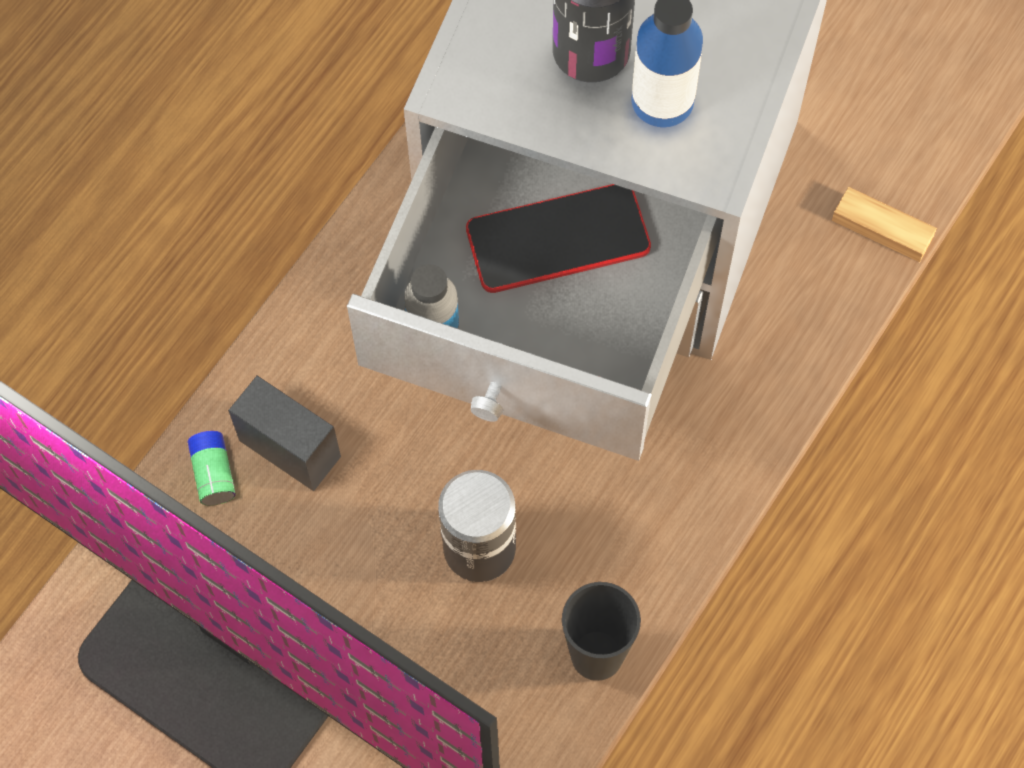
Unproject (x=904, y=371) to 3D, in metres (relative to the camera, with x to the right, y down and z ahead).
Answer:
(0.531, -0.017, 2.777)

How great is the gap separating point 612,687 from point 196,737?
0.368 m

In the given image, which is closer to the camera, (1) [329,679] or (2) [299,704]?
(1) [329,679]

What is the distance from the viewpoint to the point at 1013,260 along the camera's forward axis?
111.82 inches

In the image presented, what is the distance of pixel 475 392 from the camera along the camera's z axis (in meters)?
1.731

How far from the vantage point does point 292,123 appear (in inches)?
115.43

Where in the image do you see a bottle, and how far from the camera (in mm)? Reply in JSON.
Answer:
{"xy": [667, 64], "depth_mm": 1616}

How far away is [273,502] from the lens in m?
1.889

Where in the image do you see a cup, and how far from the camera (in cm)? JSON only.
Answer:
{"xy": [600, 628], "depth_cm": 182.8}

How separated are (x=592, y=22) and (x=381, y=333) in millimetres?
305

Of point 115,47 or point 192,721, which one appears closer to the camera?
point 192,721

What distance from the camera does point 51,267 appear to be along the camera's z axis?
9.338ft

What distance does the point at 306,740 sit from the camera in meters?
1.794

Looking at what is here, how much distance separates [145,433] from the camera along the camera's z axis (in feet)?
9.021

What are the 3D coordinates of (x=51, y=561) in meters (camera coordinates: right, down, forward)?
(-0.601, 0.232, 2.681)

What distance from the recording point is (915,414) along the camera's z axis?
275.3 cm

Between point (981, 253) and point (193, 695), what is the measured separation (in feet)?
4.805

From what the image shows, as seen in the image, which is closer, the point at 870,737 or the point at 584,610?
the point at 584,610

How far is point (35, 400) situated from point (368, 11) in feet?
2.463
